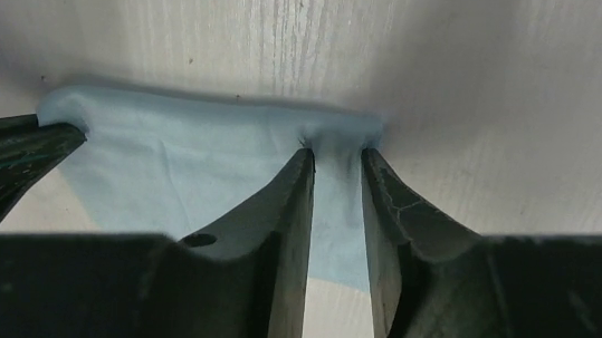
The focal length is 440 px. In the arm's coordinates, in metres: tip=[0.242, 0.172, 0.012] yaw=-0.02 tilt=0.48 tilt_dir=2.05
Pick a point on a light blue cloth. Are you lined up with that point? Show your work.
Light blue cloth: at (165, 164)
Where the gripper would land: (339, 153)
Offset right in the image ≈ -0.073 m
Offset up in the image ≈ -0.018 m
Image right, in the arm's axes = (cos(yaw), sin(yaw)) = (cos(-0.02), sin(-0.02)) = (1.000, -0.020)
Image up, in the arm's axes = (-sin(yaw), cos(yaw)) = (0.020, 1.000)
Move = offset right · image right + offset up · image up = -0.073 · (1.000, -0.020) + (-0.018) · (0.020, 1.000) = (-0.073, -0.017) m
Goal = tip + move = (0.242, 0.172) + (-0.073, -0.017) = (0.169, 0.155) m
Length of the move = √((-0.073)² + (-0.017)²) = 0.075 m
Lined up (within 0.02 m)? 0.075 ≥ 0.02, so no
